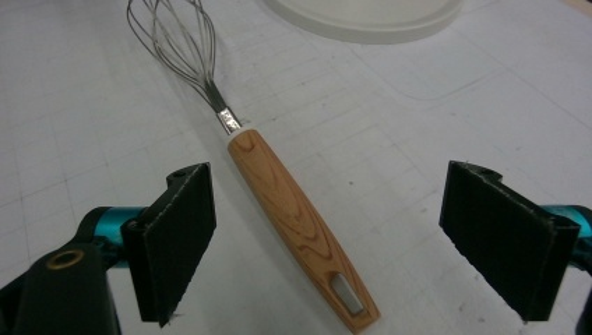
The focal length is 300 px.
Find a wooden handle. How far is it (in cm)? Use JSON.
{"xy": [305, 233], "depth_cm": 14.8}
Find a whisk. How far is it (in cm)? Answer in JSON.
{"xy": [179, 43], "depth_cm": 24.9}
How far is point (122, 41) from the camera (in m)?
0.248
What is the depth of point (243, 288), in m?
0.151
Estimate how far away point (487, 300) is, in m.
0.151
